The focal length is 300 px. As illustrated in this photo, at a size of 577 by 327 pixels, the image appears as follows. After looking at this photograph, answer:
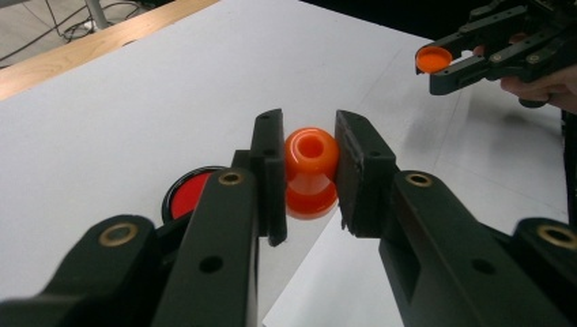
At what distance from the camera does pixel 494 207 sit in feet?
0.800

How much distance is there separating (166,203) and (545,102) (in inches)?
14.14

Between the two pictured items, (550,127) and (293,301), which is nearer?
(293,301)

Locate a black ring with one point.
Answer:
(187, 198)

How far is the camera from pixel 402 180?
0.244 feet

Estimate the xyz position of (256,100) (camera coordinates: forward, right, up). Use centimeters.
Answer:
(31.7, -3.4, 6.8)

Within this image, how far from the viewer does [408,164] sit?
26.9 centimetres

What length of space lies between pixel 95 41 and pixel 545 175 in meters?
0.564

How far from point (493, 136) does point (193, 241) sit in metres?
0.341

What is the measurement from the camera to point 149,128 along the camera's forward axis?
0.905 ft

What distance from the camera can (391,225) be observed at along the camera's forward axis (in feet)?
0.255

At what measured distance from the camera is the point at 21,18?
1.750 m

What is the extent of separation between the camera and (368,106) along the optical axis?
1.055 feet

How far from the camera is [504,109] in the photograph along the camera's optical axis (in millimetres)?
336

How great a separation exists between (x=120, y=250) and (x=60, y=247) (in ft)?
0.625

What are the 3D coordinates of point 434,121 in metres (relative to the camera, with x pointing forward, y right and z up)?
(0.313, 0.155, 0.044)

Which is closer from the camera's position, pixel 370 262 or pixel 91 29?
pixel 370 262

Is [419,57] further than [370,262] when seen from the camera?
Yes
